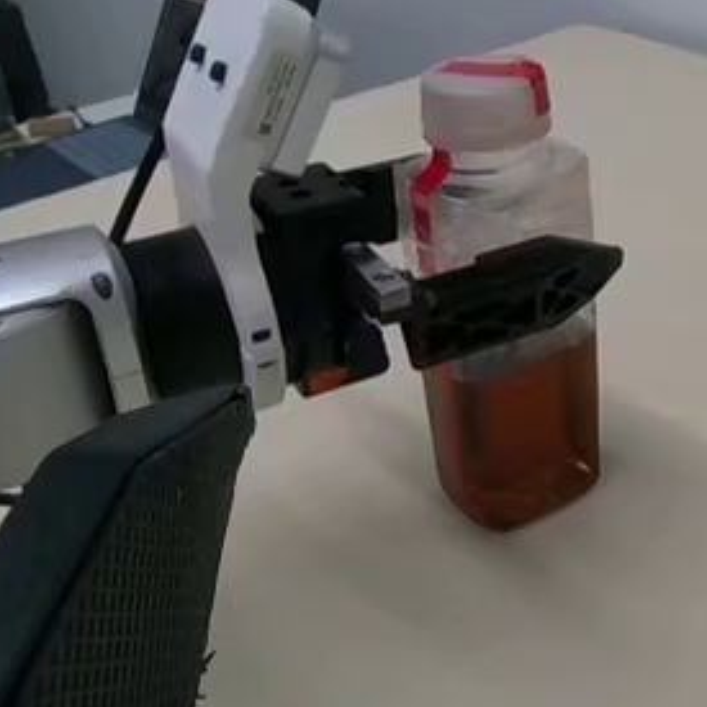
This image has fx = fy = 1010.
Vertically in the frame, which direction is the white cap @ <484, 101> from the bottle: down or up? Up
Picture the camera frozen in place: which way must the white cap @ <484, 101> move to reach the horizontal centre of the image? Left
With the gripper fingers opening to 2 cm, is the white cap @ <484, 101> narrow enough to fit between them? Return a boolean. False
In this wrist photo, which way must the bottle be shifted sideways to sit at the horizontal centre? Left
